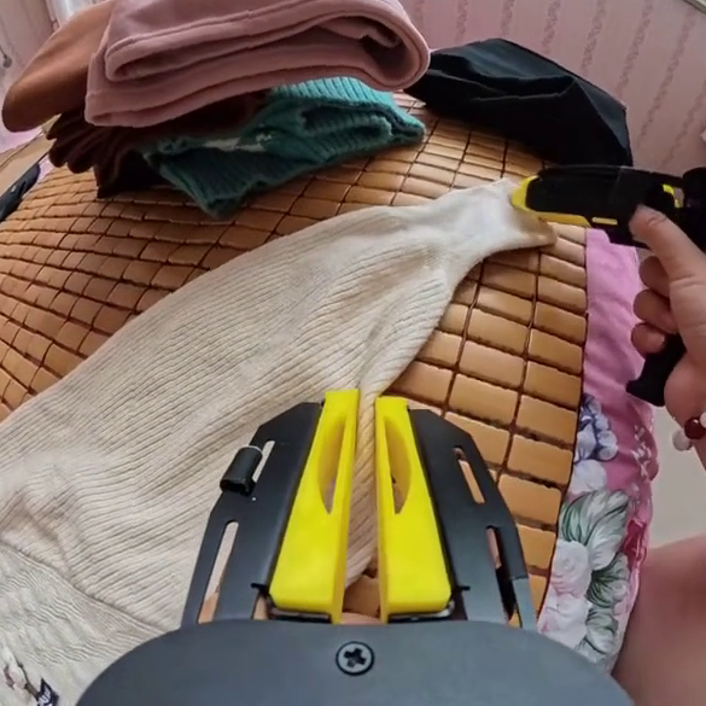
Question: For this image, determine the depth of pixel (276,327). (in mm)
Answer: 220mm.

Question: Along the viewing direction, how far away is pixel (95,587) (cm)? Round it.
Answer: 14cm.

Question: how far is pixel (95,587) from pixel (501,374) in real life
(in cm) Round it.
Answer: 29cm.

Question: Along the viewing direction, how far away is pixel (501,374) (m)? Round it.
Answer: 0.21m.

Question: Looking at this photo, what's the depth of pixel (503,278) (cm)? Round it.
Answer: 24cm.

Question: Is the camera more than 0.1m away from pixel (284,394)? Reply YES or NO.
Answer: YES.

